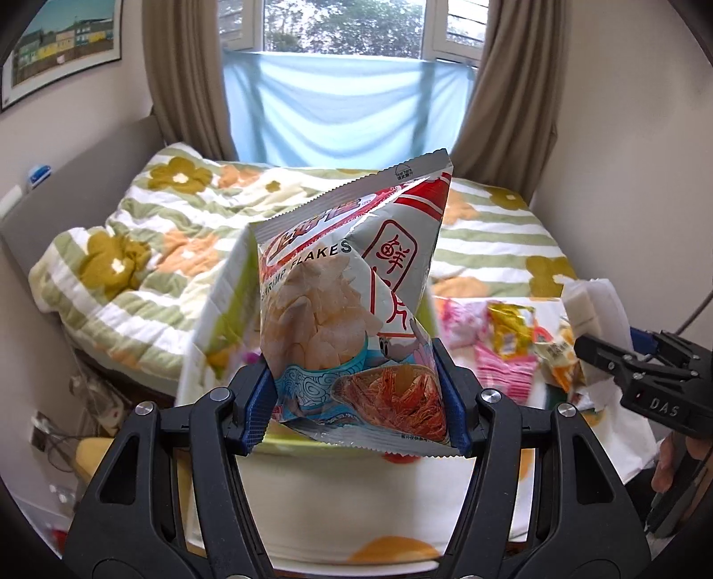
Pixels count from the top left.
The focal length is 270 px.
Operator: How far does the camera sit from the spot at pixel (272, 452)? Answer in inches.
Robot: 10.5in.
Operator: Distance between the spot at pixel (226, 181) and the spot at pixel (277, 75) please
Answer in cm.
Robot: 59.9cm.
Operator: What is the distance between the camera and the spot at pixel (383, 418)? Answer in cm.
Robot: 8.1cm.
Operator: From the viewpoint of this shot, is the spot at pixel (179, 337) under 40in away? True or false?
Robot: True.
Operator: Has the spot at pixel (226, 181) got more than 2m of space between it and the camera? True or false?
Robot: False.
